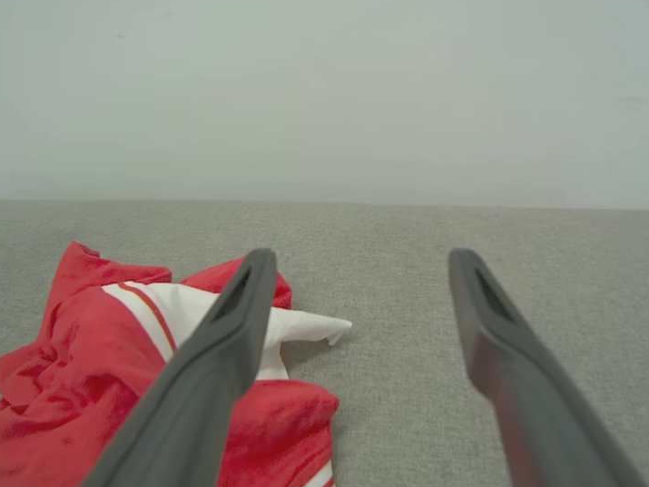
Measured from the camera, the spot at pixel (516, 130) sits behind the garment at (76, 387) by 0.355 m.
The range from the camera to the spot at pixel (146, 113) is 0.645 m.
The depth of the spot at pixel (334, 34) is 0.538 m.
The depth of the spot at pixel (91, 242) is 0.439 m.
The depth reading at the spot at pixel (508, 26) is 0.498 m.
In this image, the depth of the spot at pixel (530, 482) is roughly 0.063 m.
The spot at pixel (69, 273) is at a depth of 0.355 m.
